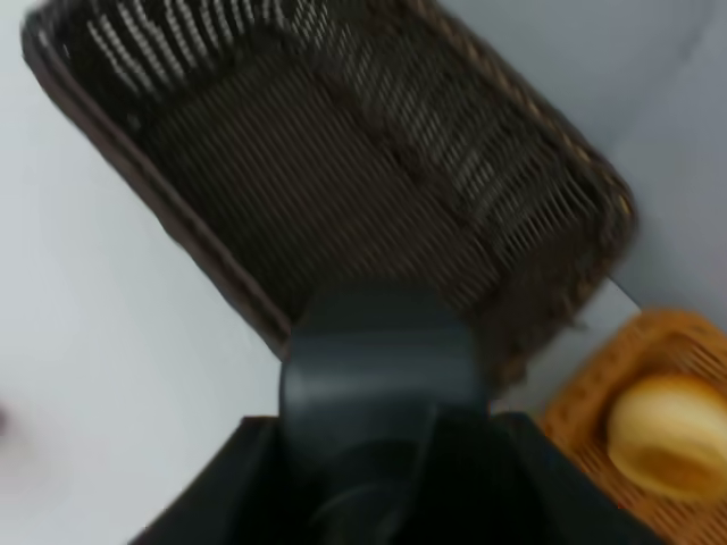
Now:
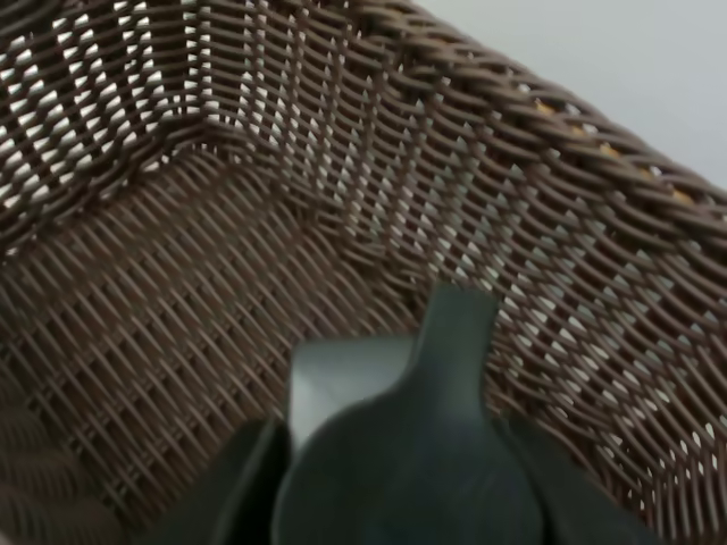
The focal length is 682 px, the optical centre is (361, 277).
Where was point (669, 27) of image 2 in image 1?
out of view
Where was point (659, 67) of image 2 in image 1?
out of view
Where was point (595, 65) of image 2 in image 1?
out of view
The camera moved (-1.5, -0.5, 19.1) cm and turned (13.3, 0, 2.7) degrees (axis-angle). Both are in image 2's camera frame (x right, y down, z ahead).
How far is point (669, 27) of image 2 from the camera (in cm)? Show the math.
Same point in image 1: out of view, so can't triangulate
Depth ≈ 34.6 cm
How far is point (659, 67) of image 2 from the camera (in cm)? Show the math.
Same point in image 1: out of view, so can't triangulate
Depth ≈ 35.0 cm
